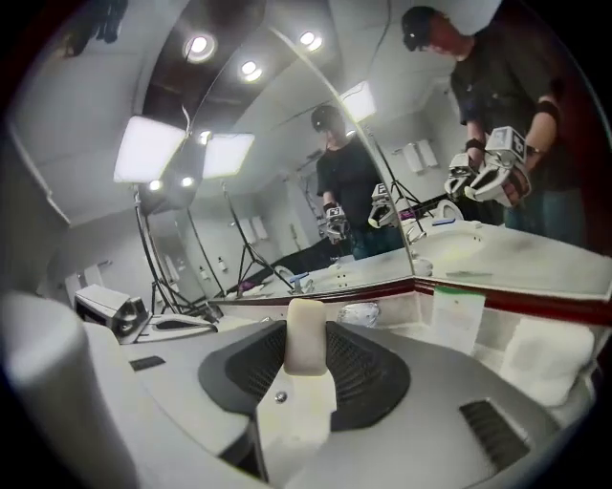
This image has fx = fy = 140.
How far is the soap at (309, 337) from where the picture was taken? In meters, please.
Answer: I'd estimate 0.099 m.
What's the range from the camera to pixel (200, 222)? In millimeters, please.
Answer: Depth: 1478 mm.
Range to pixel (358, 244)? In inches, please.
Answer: Roughly 38.2 in from the viewpoint.
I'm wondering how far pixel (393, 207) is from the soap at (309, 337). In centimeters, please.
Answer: Just about 27.3 cm.
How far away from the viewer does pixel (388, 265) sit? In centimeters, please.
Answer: It's 67.6 cm away.
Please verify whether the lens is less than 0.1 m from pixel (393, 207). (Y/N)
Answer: N
